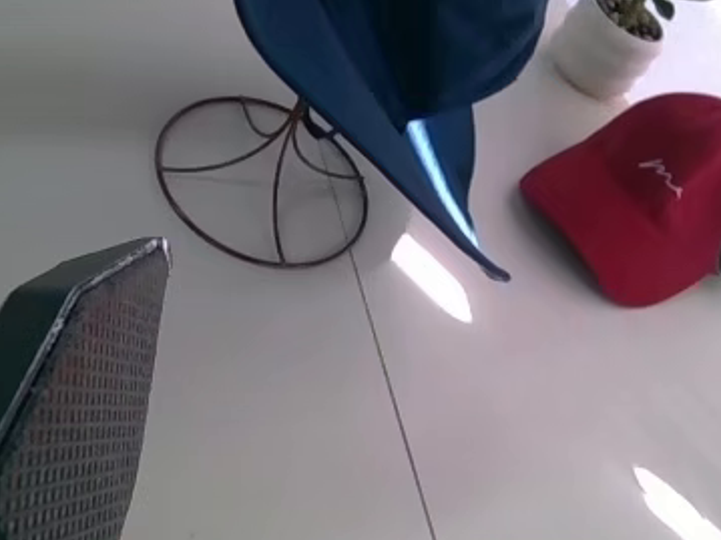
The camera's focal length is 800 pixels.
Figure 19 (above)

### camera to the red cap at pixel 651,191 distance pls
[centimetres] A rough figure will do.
68 centimetres

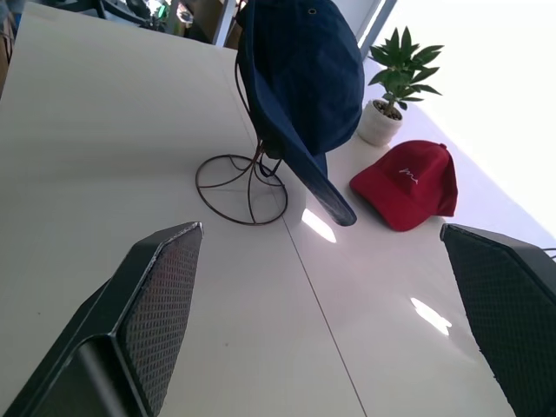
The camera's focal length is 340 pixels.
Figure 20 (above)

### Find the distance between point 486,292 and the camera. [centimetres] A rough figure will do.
8 centimetres

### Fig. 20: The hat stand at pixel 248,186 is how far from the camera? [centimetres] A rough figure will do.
57 centimetres

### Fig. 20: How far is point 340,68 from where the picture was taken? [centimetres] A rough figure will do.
38 centimetres

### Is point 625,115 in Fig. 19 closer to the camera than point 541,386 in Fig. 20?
No

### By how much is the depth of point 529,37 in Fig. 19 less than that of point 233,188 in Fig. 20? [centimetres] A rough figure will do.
16 centimetres

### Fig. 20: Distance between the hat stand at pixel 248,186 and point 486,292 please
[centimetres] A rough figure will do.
50 centimetres

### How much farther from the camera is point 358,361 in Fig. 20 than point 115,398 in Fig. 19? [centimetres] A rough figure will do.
34 centimetres

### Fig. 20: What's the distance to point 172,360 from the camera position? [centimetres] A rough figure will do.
8 centimetres

